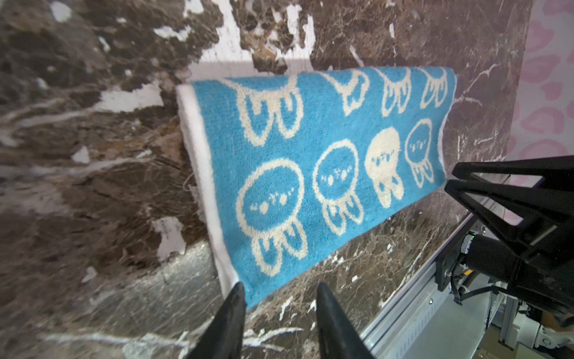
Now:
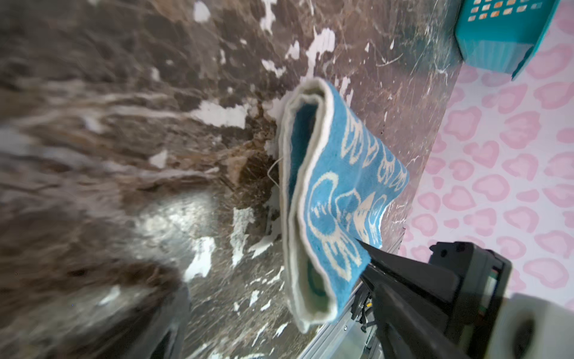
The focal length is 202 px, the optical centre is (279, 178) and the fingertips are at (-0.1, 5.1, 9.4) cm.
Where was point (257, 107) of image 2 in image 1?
[171, 79]
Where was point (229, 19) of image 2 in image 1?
[95, 5]
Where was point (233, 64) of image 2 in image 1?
[119, 46]
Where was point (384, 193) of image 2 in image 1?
[419, 118]
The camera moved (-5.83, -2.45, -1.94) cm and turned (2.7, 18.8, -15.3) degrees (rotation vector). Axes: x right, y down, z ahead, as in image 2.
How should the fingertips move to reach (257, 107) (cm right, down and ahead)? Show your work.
In image 1: (171, 79)
Lens distortion: small
Corrected for the turn = (171, 79) rotated by (-2.7, -18.8, 15.3) degrees = (110, 28)
Disparity in x = 110 − 257 = -147 px
Pixels from centre = 110 − 279 = -169 px
Depth = (focal length × move right − pixels from centre × move ahead) / disparity = (202 × (-5.83) − (-169) × (-1.94)) / (-147) = (-1177.66 − 327.86) / (-147) = -1505.52 / (-147) = 10.2 cm
Right of the camera ≈ -1.1 cm
Down from the camera ≈ -3.4 cm
Offset = (right, down, depth) − fingertips = (-1.1, -3.4, 10.2) − (-0.1, 5.1, 9.4) = (-1.0, -8.5, 0.8) cm
Would the fingertips close on that exact spot? no
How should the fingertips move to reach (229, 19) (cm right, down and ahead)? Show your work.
In image 1: (95, 5)
Lens distortion: small
Corrected for the turn = (95, 5) rotated by (-2.7, -18.8, 15.3) degrees = (22, -114)
Disparity in x = 22 − 229 = -207 px
Pixels from centre = 22 − 279 = -257 px
Depth = (focal length × move right − pixels from centre × move ahead) / disparity = (202 × (-5.83) − (-257) × (-1.94)) / (-207) = (-1177.66 − 498.58) / (-207) = -1676.24 / (-207) = 8.1 cm
Right of the camera ≈ -2.0 cm
Down from the camera ≈ -6.0 cm
Offset = (right, down, depth) − fingertips = (-2.0, -6.0, 8.1) − (-0.1, 5.1, 9.4) = (-1.9, -11.1, -1.3) cm
Would the fingertips close on that exact spot? no
